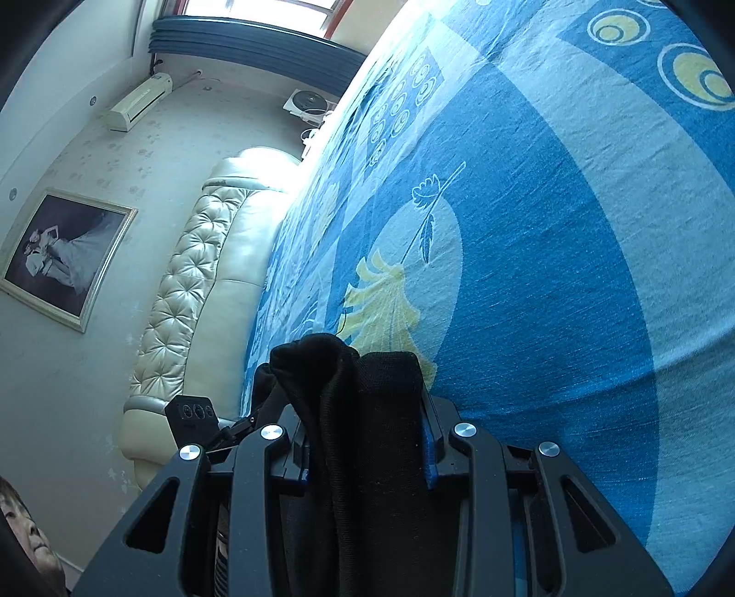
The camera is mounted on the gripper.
1. How much farther away does the surface at (191, 265) sit than the surface at (415, 292)?
About 40.6 inches.
2. Would you say the surface at (174, 326) sits under 60 inches away from the camera? Reply YES or NO.
YES
3. Tell me how far into the scene the surface at (274, 270) sits, measured from the camera.
That's 41.3 inches.
4. Tell me whether the surface at (483, 236) is closer to the camera than the surface at (236, 160). Reply YES or NO.
YES
